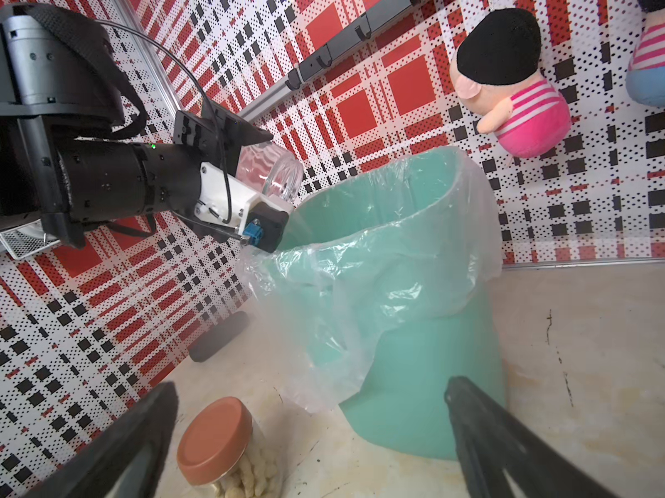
Input: A hand reaching in from which edge of the photo is less likely to knock the terracotta brown lid, left or right?
Output: Right
Input: Turning the photo 90 degrees so its left edge becomes the bottom, would the terracotta brown lid be above or below the gripper?
Output: Below
